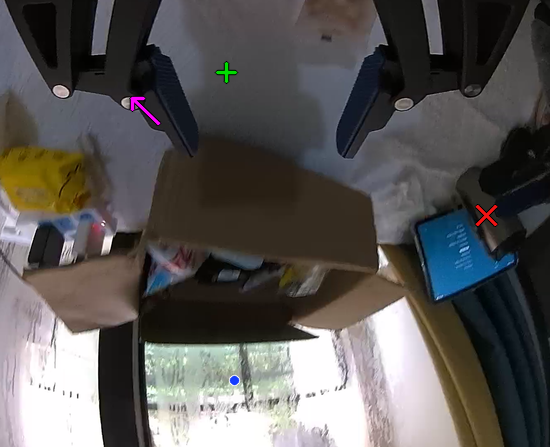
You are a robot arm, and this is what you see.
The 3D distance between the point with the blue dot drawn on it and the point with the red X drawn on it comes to 68 inches.
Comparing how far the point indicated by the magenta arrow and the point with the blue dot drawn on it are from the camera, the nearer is the point indicated by the magenta arrow.
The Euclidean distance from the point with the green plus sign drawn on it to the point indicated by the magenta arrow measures 7 inches.
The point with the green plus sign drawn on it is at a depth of 8 inches.
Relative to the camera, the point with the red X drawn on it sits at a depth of 13 inches.
